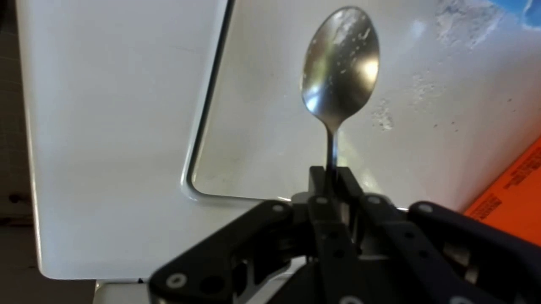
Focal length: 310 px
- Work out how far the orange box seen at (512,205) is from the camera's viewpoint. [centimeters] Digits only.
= 27.1
